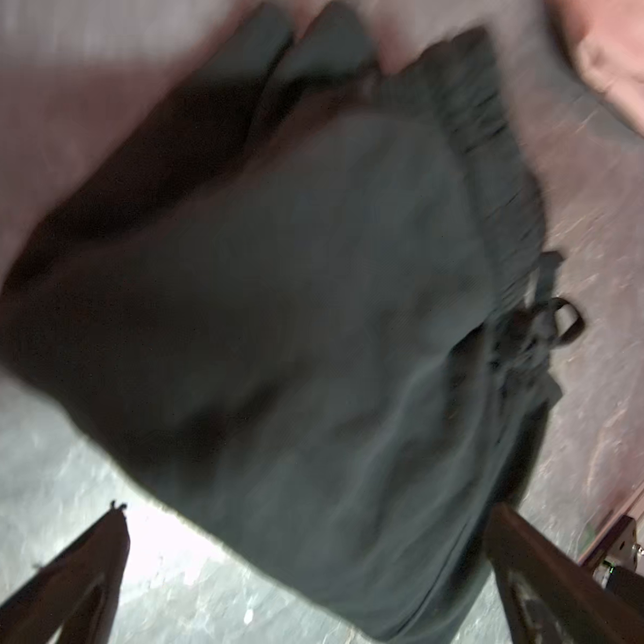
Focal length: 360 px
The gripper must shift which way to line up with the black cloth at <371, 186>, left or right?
right

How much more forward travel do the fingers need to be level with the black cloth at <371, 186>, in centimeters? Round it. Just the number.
8

